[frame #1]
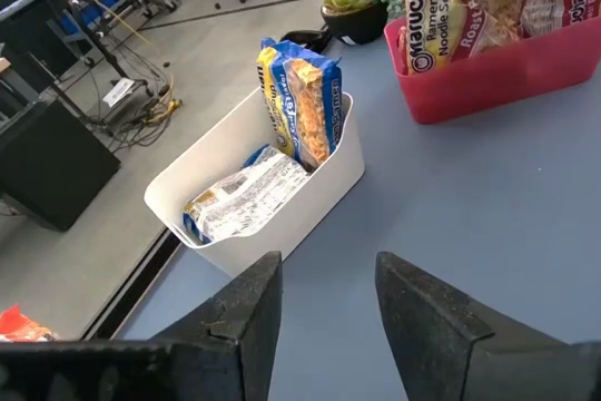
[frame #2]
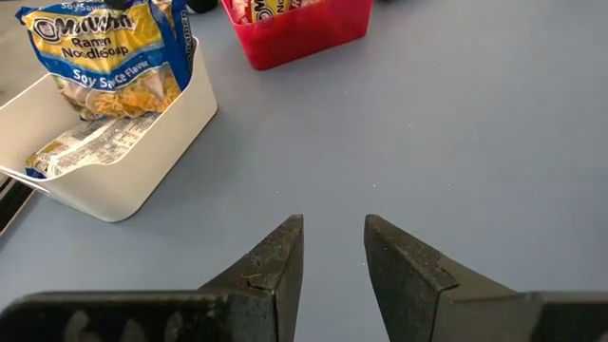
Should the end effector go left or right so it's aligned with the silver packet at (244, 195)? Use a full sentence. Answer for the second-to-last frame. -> To grasp the silver packet at (244, 195), the jaws have to slide left.
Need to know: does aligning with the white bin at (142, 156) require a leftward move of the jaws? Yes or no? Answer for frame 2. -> yes
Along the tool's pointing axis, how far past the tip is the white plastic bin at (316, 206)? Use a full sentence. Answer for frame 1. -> The approach-axis offset between the TCP and the white plastic bin at (316, 206) is 21.9 cm.
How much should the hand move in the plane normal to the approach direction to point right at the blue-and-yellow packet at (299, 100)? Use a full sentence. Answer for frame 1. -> The planar move that aligns the end effector with the blue-and-yellow packet at (299, 100) is 0.8 cm to the left and 3.2 cm up.
